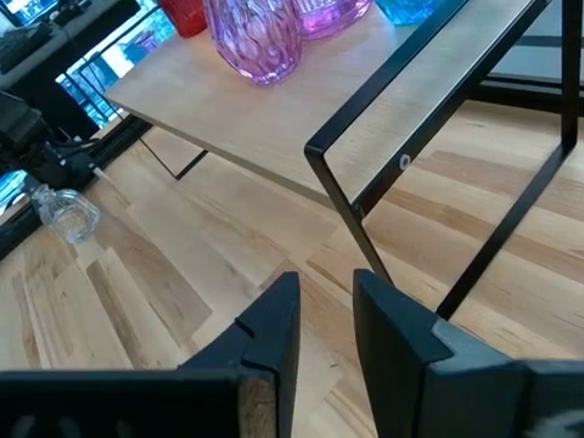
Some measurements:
When point column 18, row 365 and point column 545, row 166 are compared by camera distance, the farther is point column 18, row 365.
The camera is separated from point column 251, row 342 by 65 mm.
Relative to the camera, point column 476, row 293 sits at a depth of 270 mm.
Of point column 397, row 168 and point column 158, row 209, the more remote from the camera is point column 158, row 209.
By my estimate, point column 500, row 112 is 366 mm from the camera.
